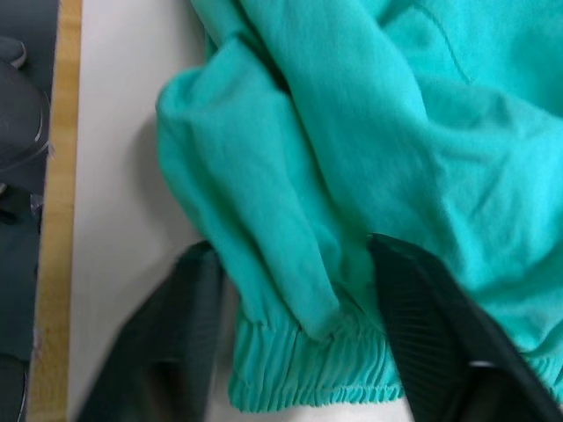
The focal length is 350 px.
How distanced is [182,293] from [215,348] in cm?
2.2

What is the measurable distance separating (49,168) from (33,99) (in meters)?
0.250

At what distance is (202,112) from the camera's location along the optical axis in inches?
3.46

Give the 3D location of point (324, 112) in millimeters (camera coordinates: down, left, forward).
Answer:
(-26, -11, 92)

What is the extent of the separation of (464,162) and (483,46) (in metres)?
0.056

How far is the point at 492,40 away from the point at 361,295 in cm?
9.6

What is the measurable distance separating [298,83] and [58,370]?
0.105m

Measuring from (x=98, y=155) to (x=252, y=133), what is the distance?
0.062 meters

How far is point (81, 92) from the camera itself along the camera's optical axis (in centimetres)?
12.4

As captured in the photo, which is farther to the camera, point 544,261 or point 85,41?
point 85,41

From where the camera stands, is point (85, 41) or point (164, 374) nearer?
point (164, 374)

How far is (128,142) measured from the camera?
0.389 feet

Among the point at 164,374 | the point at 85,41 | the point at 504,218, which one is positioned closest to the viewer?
the point at 164,374

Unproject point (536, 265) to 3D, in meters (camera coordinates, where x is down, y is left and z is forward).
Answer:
(0.016, -0.070, 0.094)

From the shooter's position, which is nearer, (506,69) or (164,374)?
(164,374)

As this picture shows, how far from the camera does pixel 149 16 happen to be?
0.135 m

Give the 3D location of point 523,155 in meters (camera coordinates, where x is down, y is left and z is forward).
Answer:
(-0.013, -0.061, 0.086)

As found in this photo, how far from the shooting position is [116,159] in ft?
0.382

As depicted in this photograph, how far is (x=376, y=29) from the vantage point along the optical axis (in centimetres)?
9.0

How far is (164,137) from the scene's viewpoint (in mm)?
92

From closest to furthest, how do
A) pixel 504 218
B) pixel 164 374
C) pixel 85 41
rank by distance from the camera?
pixel 164 374, pixel 504 218, pixel 85 41

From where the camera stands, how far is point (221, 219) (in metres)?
0.092

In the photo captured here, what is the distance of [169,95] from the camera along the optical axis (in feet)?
0.305
